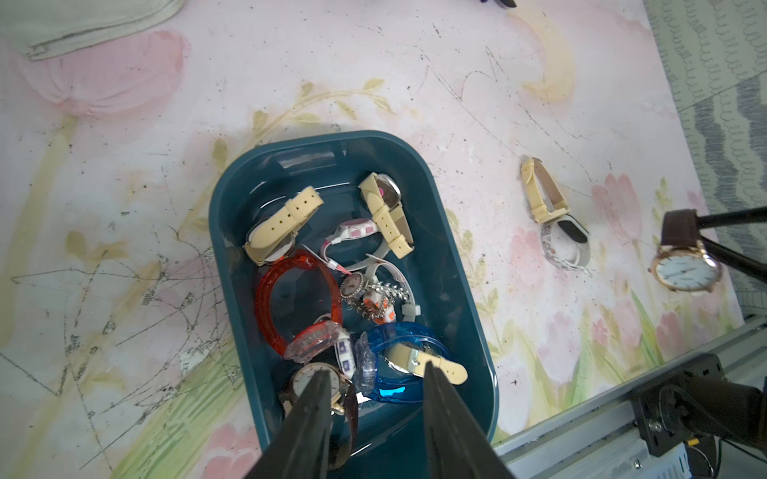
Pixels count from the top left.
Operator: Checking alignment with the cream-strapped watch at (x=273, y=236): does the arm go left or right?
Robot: left
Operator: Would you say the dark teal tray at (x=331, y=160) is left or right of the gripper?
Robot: left
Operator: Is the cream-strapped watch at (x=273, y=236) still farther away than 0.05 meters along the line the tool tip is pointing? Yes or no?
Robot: yes
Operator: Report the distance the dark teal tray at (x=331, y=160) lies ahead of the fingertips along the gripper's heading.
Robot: 16.2 centimeters
